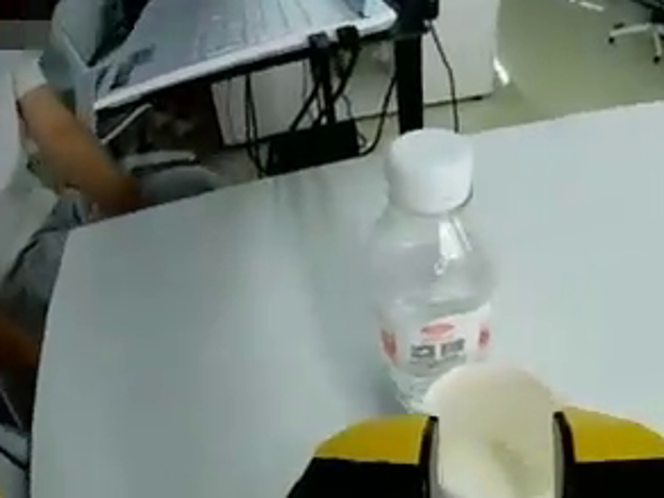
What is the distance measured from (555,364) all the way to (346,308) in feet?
0.486

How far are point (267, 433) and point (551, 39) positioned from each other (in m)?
2.851

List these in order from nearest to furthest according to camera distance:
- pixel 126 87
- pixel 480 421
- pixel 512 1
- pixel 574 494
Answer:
1. pixel 574 494
2. pixel 480 421
3. pixel 126 87
4. pixel 512 1

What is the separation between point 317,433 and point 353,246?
0.519 ft

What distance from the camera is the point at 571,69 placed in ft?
6.954

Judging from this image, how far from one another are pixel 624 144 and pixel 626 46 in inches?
101.84

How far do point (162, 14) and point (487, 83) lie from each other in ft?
5.620

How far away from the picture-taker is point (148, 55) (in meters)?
0.397

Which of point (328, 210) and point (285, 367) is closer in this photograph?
point (285, 367)

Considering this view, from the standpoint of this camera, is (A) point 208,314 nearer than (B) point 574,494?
No

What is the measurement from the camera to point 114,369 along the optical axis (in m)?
0.332

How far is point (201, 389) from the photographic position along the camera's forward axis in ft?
1.020

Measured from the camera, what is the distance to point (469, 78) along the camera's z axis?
1865 millimetres

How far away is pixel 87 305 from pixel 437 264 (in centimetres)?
33.1

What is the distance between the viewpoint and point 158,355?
13.24 inches

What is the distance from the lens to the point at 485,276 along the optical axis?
0.629 feet

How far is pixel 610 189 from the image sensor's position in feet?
1.261

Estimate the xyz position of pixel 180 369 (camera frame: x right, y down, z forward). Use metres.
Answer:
(-0.111, 0.085, 0.325)

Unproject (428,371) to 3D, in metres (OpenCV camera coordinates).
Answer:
(0.044, 0.059, 0.221)

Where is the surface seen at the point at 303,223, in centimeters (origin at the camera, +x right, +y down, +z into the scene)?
(-2.5, -2.1, 41.2)

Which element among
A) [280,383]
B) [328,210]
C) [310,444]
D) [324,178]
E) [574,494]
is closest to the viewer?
[574,494]

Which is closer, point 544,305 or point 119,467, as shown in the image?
point 119,467

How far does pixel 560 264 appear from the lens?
0.335 meters
